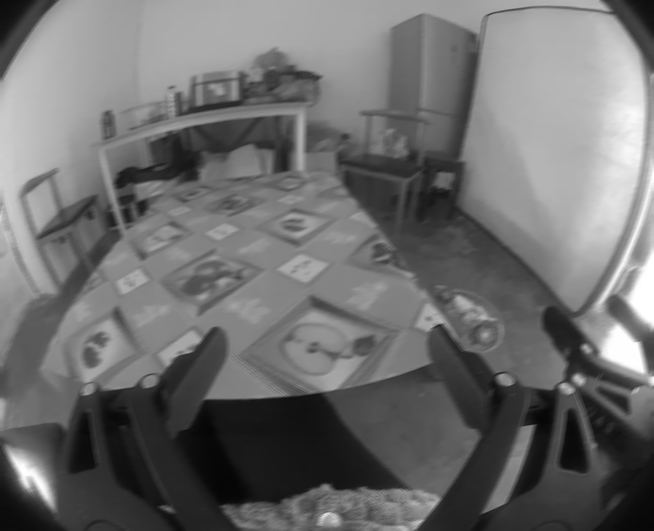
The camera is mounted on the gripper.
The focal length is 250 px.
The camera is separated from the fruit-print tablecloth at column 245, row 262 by 15.0 in.
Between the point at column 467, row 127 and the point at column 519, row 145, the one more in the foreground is the point at column 519, row 145.
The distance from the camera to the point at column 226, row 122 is 77.3 in.
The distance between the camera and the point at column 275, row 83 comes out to 48.0 in.
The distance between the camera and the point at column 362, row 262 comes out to 15.0 in.
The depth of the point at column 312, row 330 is 10.8 in.
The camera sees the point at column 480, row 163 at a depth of 59.8 in.
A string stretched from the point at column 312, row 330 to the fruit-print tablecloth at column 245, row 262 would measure 6.8 in.
